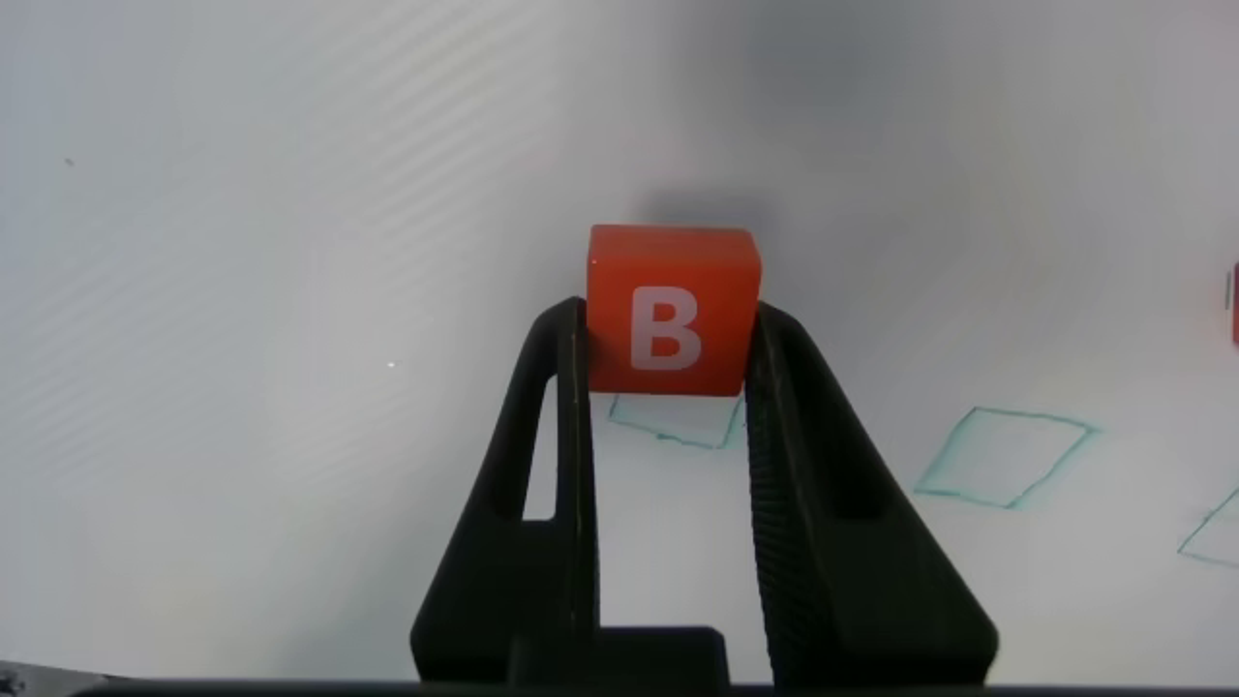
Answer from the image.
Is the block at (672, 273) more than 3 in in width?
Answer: Nope
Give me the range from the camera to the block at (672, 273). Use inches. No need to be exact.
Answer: 4 in
